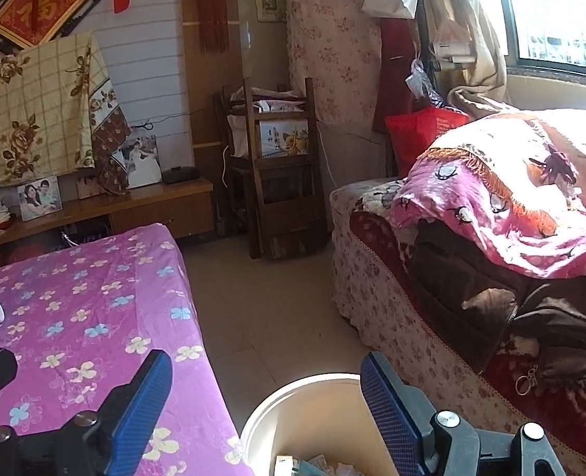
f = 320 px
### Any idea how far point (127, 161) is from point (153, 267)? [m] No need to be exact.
~1.3 m

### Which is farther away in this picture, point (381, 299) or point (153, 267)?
Point (381, 299)

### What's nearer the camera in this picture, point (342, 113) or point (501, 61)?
Point (501, 61)

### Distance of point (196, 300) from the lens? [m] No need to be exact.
~1.3 m

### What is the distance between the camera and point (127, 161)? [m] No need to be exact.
~1.6 m

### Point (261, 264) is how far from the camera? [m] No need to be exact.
~1.6 m

